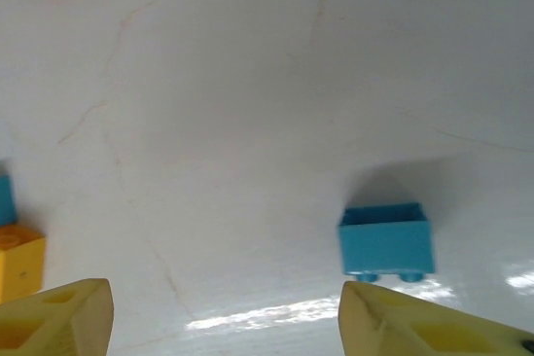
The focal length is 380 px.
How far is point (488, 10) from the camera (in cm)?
14.4
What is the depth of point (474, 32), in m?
0.146
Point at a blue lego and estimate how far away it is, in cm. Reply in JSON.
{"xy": [384, 239], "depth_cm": 13.7}
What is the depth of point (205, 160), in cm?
19.5
